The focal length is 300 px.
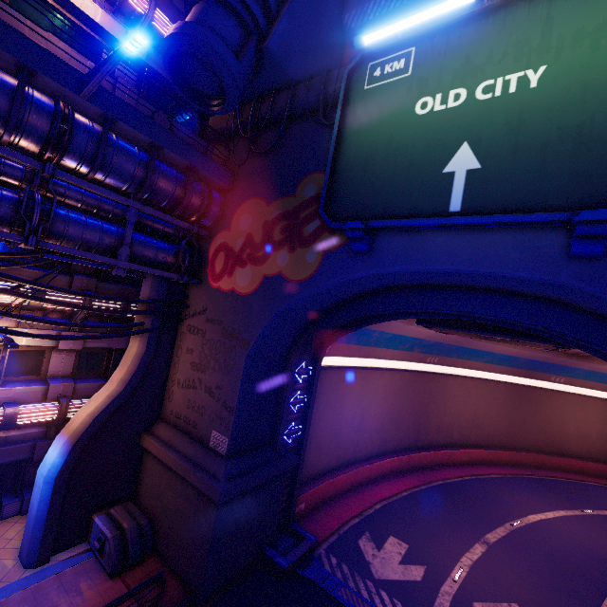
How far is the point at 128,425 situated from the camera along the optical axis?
1266 centimetres

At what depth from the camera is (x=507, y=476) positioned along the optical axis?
26.5 metres

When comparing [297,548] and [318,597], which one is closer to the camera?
[318,597]

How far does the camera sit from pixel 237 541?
1146 cm

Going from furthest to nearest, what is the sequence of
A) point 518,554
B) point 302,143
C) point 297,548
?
1. point 518,554
2. point 297,548
3. point 302,143

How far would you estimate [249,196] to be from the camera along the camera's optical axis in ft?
41.1

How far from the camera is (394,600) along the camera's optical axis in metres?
12.0

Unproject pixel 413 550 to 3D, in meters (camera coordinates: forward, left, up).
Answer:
(15.00, -5.41, -12.21)

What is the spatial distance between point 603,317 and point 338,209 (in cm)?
754

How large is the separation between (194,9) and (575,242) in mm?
12380

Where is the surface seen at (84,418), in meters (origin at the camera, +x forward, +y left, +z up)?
(11.28, 8.13, -4.28)

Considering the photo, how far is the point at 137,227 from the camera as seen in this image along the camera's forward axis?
40.0 ft

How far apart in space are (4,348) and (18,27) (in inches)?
466

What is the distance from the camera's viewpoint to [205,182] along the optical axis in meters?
13.1

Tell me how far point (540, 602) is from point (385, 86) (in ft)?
70.0

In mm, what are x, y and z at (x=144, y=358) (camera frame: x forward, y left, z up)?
(12633, 6612, -2270)

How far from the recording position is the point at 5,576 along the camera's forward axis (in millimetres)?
9977

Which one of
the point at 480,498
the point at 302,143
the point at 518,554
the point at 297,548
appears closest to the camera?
the point at 302,143

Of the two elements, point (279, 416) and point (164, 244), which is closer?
point (164, 244)

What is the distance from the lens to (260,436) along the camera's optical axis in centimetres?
1251

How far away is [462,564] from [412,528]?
268cm

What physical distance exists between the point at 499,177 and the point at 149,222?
12007mm

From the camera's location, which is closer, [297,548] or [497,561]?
[297,548]
